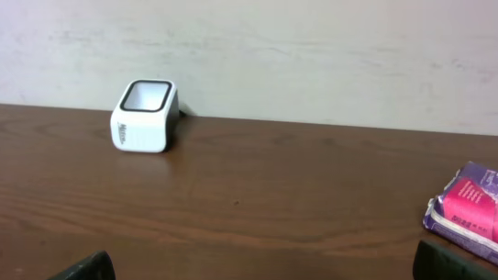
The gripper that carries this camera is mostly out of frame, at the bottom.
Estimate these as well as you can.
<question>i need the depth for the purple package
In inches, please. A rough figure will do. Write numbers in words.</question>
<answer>twelve inches</answer>
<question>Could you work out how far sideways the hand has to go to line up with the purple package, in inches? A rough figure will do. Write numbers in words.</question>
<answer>right: ten inches</answer>
